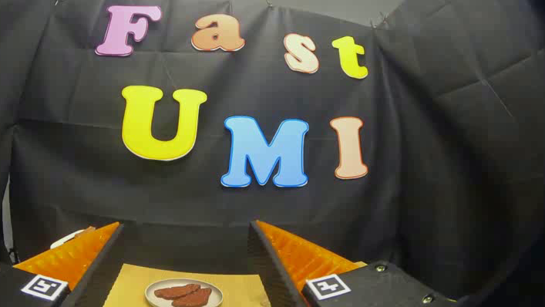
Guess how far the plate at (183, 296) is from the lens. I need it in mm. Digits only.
515
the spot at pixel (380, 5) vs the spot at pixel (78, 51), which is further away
spot at pixel (380, 5)
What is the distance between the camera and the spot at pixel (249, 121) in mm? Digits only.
921
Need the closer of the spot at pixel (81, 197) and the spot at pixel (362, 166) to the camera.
spot at pixel (81, 197)
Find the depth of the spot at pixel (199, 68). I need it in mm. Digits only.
890
